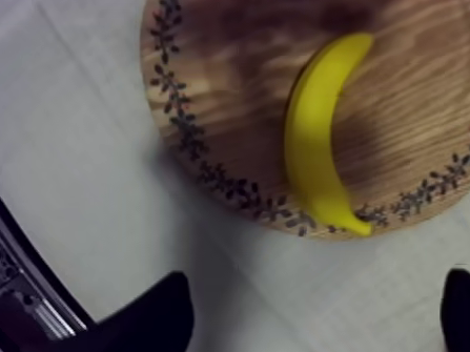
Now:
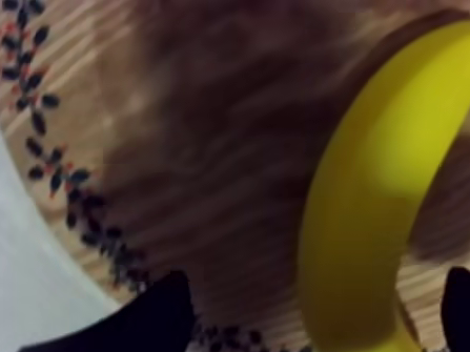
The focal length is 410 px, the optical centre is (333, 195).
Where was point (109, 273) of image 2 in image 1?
[180, 141]
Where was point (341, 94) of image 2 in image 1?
[308, 63]
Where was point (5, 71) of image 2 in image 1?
[152, 31]
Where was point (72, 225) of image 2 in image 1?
[167, 111]
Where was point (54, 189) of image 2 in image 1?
[163, 91]
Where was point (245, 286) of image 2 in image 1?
[253, 155]
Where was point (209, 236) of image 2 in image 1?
[239, 125]
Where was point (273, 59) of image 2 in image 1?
[281, 46]
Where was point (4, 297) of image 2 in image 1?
[86, 174]
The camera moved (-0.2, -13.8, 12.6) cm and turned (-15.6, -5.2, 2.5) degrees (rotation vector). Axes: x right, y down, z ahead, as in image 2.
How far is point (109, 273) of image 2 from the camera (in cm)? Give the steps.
In image 1: (180, 141)
Lens distortion: too large to triangulate
Depth ≈ 13.9 cm
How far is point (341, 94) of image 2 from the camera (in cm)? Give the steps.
In image 1: (308, 63)
Lens distortion: too large to triangulate
Depth ≈ 12.4 cm
